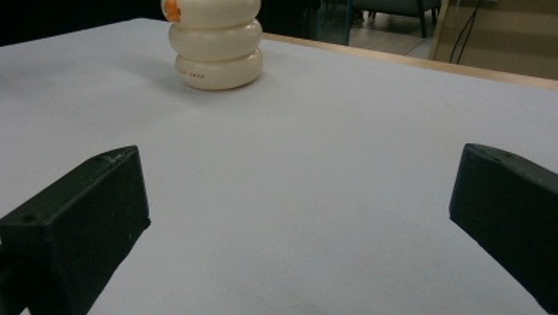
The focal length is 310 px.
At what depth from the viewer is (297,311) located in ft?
0.46

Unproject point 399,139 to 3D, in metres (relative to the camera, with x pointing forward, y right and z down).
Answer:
(0.255, 0.099, -0.015)

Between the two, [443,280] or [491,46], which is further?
[491,46]

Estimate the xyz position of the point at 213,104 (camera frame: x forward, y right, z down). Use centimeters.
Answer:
(31.7, -6.7, -5.5)

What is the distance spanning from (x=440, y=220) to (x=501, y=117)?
6.41 inches

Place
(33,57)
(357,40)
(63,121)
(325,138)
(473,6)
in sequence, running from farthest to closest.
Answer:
(357,40) > (473,6) > (33,57) > (63,121) > (325,138)

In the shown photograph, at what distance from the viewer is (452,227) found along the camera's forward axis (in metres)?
0.18

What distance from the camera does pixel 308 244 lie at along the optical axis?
16.9 centimetres

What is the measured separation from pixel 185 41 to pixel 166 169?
15.1cm

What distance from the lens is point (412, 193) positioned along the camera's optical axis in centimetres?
20.1

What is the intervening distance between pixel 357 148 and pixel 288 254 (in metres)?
0.12

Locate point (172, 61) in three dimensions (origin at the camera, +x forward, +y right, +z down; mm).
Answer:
(430, -149, -134)

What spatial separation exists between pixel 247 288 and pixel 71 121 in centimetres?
25.5

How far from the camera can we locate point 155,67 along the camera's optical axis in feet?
1.36

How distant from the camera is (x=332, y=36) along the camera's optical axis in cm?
192.9

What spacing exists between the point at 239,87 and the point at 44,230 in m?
0.32

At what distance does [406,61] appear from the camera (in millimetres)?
461

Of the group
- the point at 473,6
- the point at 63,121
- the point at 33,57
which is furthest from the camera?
the point at 473,6

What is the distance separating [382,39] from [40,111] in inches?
125.80

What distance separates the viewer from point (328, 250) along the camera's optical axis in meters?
0.17

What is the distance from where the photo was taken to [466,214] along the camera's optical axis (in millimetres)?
87

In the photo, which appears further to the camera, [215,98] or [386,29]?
[386,29]

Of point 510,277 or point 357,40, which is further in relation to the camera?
point 357,40
